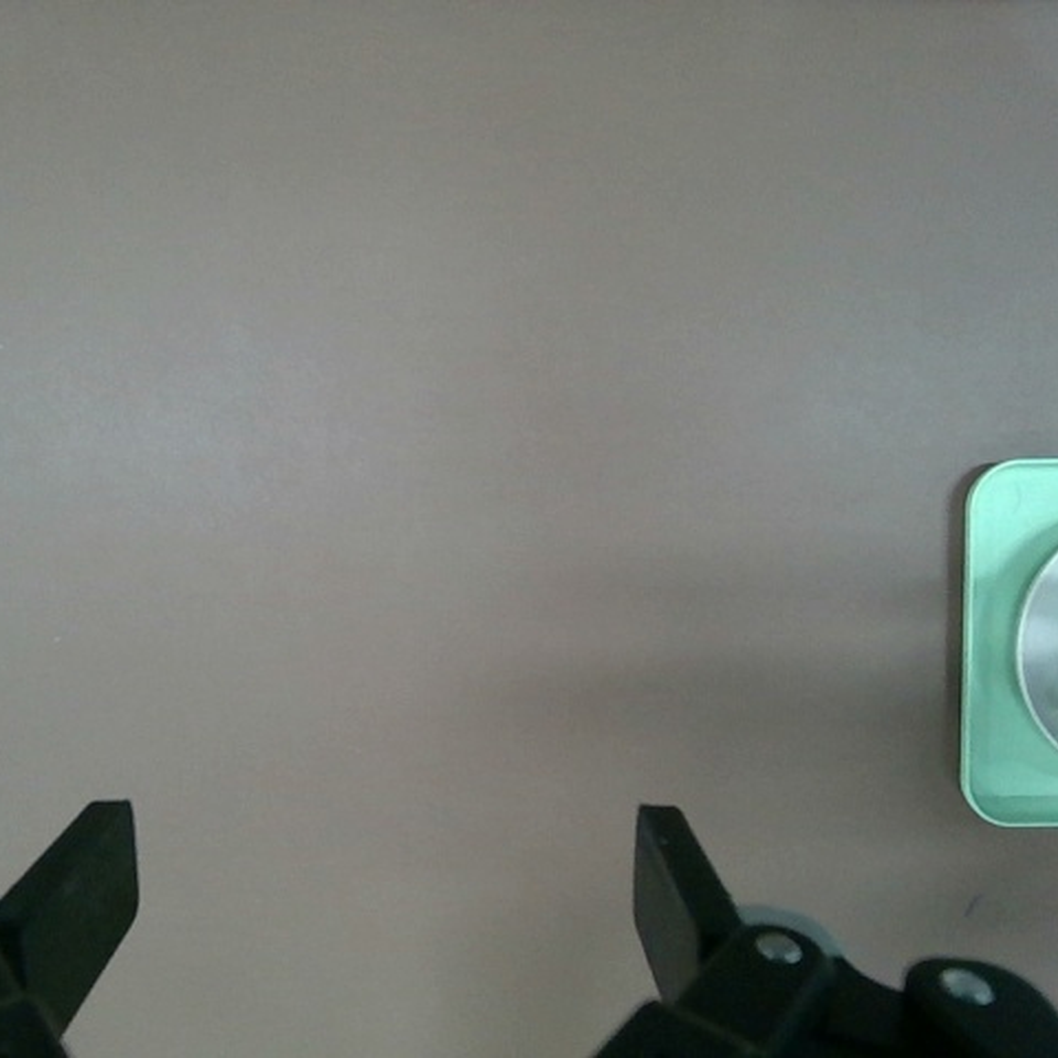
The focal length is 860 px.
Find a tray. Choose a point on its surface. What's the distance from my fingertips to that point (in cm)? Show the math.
Where the fingertips would meet: at (385, 861), depth ≈ 16.4 cm
Tray: at (988, 664), depth ≈ 61.2 cm
Forward = object depth − fingertip depth = 61.2 − 16.4 = 44.8 cm
Right of the fingertips ≈ 40.8 cm
Down from the fingertips ≈ 2.9 cm
Total distance = √(forward² + right² + down²) = √(44.8² + 40.8² + 2.9²) = 60.7 cm
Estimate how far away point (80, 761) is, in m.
0.626
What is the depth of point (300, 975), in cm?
63.1
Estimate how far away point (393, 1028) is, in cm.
63.2
